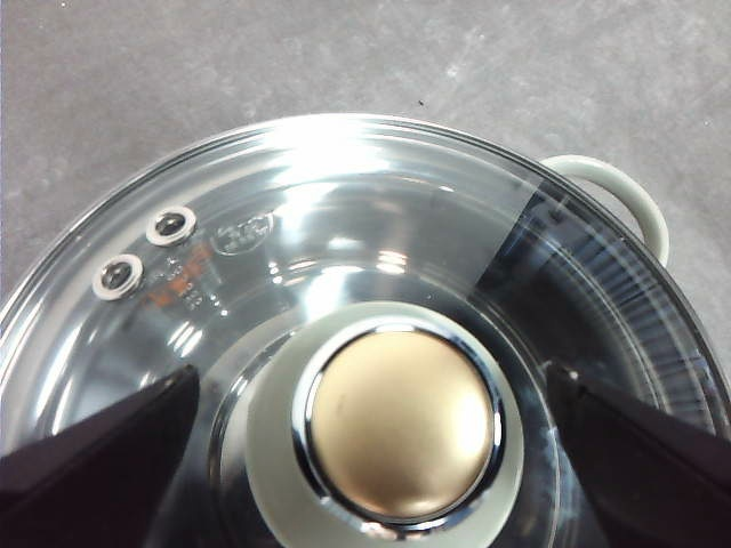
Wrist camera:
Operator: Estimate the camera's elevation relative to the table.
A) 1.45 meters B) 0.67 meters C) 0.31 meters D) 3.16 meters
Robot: C)
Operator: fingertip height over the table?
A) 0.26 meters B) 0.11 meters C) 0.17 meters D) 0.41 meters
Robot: C)
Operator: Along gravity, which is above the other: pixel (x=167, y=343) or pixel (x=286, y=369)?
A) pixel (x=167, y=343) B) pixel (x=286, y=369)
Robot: B)
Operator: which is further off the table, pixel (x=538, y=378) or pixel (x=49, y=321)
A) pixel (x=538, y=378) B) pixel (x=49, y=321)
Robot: B)
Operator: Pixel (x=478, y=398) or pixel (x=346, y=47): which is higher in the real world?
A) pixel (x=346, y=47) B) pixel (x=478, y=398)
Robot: B)
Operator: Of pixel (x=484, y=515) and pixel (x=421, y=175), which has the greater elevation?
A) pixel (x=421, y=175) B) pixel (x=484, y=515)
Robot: B)
